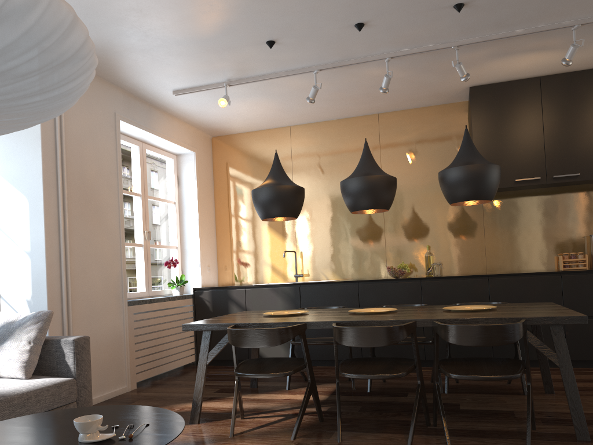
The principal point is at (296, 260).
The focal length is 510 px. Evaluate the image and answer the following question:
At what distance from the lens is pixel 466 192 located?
11.1 feet

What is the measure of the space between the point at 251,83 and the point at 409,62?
56.9 inches

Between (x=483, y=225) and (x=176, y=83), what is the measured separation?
3473 mm

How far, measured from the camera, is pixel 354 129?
600cm

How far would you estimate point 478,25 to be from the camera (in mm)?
3871

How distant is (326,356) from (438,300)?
1282mm

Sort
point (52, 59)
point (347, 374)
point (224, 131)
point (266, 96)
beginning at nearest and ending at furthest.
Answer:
point (52, 59) → point (347, 374) → point (266, 96) → point (224, 131)

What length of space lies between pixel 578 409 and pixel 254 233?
427 centimetres

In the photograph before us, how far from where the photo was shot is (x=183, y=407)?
3.97 meters

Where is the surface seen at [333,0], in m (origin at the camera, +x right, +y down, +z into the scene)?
(0.24, -1.73, 3.41)

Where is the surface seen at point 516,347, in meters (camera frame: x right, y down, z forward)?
(1.69, 0.66, 3.94)

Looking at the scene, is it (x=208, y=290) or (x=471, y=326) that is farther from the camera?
(x=208, y=290)

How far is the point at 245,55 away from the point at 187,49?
0.46 meters

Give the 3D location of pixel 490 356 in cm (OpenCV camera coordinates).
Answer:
(185, 90, 487)

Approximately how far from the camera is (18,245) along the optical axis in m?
3.88

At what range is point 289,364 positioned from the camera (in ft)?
10.9

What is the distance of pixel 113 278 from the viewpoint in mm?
4537

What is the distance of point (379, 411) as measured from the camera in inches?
140

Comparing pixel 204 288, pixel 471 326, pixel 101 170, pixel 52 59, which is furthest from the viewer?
pixel 204 288

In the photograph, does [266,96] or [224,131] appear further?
[224,131]

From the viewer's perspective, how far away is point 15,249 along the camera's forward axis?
389 cm

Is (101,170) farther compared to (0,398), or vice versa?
(101,170)

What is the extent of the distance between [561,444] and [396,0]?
9.58ft
